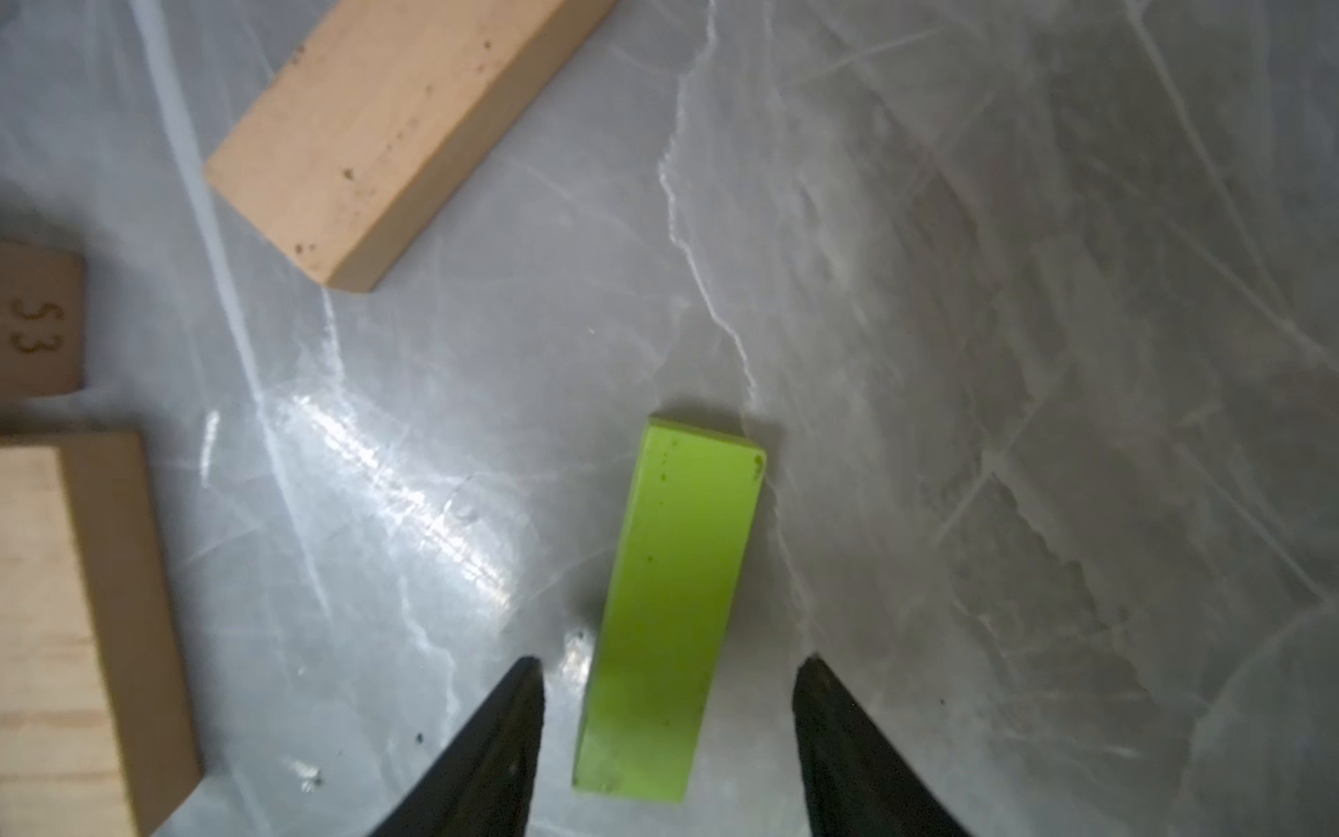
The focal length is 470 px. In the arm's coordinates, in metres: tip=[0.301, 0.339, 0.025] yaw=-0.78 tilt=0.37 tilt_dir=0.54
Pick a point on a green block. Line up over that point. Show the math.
Green block: pixel (681, 600)
Where the gripper would land: (668, 676)
Error right in the image ≈ 0.003 m
Error up in the image ≈ 0.016 m
Image right, in the arm's axes = (cos(yaw), sin(yaw)) = (cos(-0.78), sin(-0.78)) = (0.711, -0.703)
Image up, in the arm's axes = (-sin(yaw), cos(yaw)) = (0.703, 0.711)
Move = error right · image right + error up · image up = 0.003 · (0.711, -0.703) + 0.016 · (0.703, 0.711) = (0.013, 0.009) m
New position = tip + move = (0.301, 0.339) + (0.013, 0.009) = (0.314, 0.348) m
Distance to move = √(0.013² + 0.009²) = 0.016 m
Lined up before the move (within 0.02 m)? 0.016 < 0.02, so yes
